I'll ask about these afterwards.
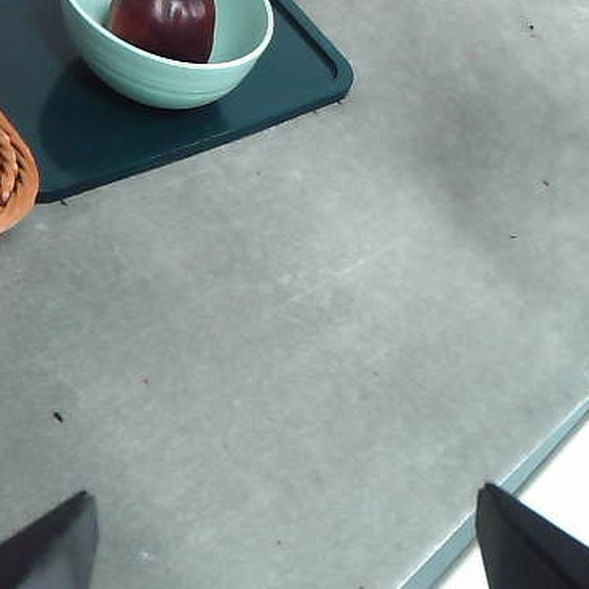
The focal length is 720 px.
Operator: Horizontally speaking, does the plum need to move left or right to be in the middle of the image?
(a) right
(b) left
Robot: a
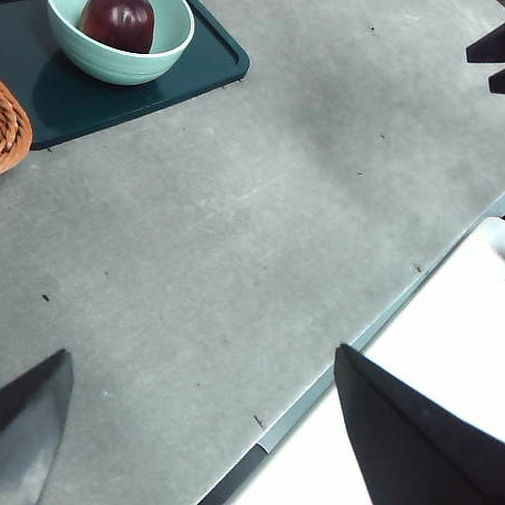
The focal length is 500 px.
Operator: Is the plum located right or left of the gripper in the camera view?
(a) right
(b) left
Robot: b
